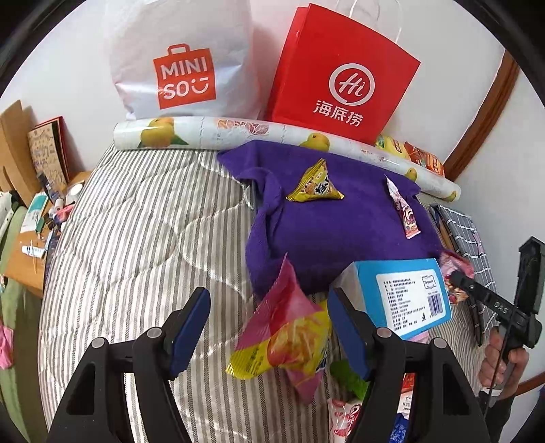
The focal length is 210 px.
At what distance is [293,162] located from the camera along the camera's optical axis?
0.313 meters

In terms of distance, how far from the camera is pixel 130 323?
15.5 centimetres

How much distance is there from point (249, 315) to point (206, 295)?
0.102 meters

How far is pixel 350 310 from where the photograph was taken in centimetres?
8.7

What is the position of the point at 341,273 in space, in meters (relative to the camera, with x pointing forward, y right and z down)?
(0.202, 0.074, 0.037)

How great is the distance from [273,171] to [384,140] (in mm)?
325

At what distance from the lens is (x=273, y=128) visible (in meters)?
0.289

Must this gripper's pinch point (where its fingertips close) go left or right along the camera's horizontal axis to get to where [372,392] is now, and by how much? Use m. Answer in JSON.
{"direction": "right", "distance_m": 0.032}

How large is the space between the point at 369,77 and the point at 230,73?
0.229 metres

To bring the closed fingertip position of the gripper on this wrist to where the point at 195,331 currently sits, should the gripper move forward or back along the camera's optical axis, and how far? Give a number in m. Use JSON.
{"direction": "back", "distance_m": 0.046}

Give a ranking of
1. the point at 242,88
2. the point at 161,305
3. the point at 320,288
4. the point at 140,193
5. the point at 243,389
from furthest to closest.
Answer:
the point at 242,88, the point at 140,193, the point at 320,288, the point at 161,305, the point at 243,389

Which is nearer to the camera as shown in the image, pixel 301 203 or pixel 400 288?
pixel 400 288

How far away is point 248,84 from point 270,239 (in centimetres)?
24.1

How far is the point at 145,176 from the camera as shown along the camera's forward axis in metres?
0.253

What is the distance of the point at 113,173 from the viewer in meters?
0.241

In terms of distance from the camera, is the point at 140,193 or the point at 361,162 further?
the point at 361,162

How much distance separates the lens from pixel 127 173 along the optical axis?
0.815ft

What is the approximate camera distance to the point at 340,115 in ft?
1.058

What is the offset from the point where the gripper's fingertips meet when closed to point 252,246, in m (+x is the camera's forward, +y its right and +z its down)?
(0.060, -0.014, -0.026)

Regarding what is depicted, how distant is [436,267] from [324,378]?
0.197 meters

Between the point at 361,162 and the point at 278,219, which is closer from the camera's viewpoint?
the point at 278,219

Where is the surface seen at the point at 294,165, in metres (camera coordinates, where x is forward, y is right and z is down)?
(0.315, 0.041, -0.112)

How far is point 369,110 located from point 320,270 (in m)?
0.322

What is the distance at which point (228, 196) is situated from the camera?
0.267 metres

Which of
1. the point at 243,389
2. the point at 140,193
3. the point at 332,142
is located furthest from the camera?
the point at 332,142

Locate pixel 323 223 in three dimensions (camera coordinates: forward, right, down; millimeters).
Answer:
(275, 74, -18)

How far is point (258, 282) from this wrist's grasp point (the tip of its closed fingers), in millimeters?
60
